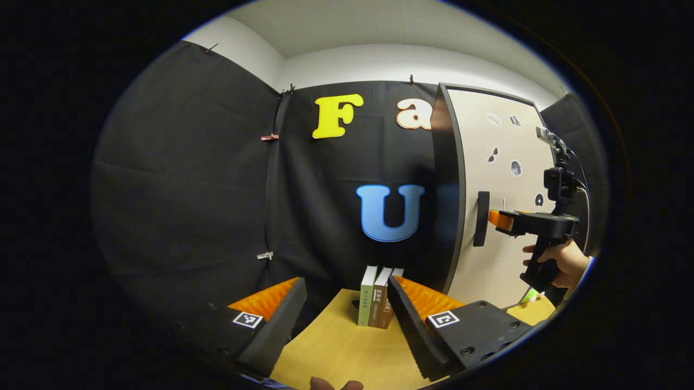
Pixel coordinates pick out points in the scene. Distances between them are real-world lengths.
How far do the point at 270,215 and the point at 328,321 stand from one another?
0.643 metres

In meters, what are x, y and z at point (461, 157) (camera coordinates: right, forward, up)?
(0.275, 0.340, 0.108)

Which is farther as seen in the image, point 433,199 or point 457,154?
point 433,199

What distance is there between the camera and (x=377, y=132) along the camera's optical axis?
837 millimetres

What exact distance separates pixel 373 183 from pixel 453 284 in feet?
2.027

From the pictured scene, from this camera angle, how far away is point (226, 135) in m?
0.549

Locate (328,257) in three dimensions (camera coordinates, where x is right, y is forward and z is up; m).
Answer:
(-0.095, 0.867, -0.358)

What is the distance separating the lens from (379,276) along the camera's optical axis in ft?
1.852

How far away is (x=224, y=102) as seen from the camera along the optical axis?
49.1 centimetres

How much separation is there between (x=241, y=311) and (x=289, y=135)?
95.6 cm

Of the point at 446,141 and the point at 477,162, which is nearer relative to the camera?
the point at 477,162

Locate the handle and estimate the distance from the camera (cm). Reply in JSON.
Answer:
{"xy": [481, 218], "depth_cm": 29.1}

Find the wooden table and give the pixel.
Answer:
[336, 352]

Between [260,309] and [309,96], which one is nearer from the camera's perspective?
[260,309]

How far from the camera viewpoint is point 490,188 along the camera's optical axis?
11.85 inches

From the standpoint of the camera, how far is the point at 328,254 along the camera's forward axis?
0.867 metres

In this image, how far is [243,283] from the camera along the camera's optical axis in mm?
593

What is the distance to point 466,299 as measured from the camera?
1.101 ft

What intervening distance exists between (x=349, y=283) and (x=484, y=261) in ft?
2.380

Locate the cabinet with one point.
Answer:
(498, 190)
